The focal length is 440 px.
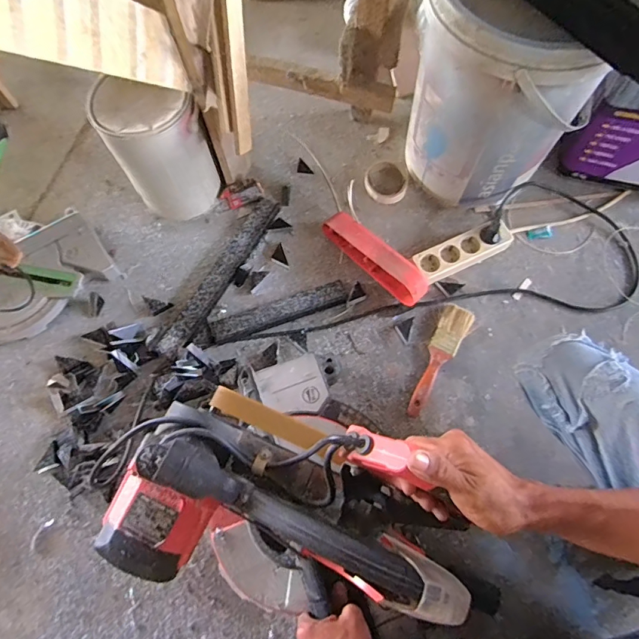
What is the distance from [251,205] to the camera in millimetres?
902

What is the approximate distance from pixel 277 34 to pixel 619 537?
3.923 feet

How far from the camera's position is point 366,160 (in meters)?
0.936

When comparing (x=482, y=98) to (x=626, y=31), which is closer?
(x=626, y=31)

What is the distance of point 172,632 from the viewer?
647mm

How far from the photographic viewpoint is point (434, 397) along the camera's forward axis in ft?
2.490

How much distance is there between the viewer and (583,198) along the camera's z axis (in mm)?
876

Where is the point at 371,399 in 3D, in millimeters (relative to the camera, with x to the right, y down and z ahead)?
(91, 140, 767)

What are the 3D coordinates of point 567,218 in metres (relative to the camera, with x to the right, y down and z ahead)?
(0.500, -0.204, 0.879)

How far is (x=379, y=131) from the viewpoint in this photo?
3.119 feet

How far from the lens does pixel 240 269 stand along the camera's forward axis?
2.765ft

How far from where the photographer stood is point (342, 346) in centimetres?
79.8

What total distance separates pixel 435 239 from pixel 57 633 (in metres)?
0.911

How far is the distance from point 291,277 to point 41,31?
20.27 inches

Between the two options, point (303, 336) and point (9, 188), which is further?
point (9, 188)

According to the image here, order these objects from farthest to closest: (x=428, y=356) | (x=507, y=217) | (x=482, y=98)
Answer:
(x=507, y=217)
(x=428, y=356)
(x=482, y=98)

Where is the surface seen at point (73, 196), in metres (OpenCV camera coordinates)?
(-0.518, -0.259, 0.915)

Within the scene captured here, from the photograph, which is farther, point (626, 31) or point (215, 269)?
point (215, 269)

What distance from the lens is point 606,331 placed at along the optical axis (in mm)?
793

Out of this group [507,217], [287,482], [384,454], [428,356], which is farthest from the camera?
[507,217]

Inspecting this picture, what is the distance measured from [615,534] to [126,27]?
2.406 feet

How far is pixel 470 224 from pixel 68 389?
0.818 metres

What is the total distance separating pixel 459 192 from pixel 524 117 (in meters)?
0.208
